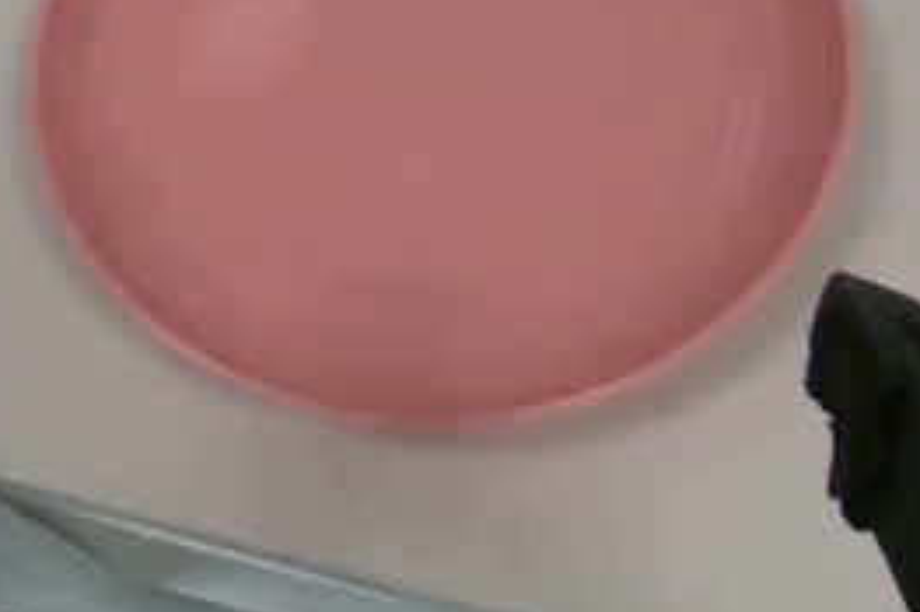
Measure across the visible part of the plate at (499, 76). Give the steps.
True size ≈ 16.8 cm
Edge pixels: (36, 76), (855, 76)
Size in pixels = 855 - 36 = 819 px
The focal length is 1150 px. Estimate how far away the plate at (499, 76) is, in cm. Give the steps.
Distance = focal length * true size / size in pixels = 1150 * 16.8 / 819 = 23.6 cm
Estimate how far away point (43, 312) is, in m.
0.24
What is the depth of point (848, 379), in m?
0.12
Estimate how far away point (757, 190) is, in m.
0.23
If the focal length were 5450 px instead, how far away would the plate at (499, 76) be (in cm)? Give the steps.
Distance = focal length * true size / size in pixels = 5450 * 16.8 / 819 = 111.8 cm
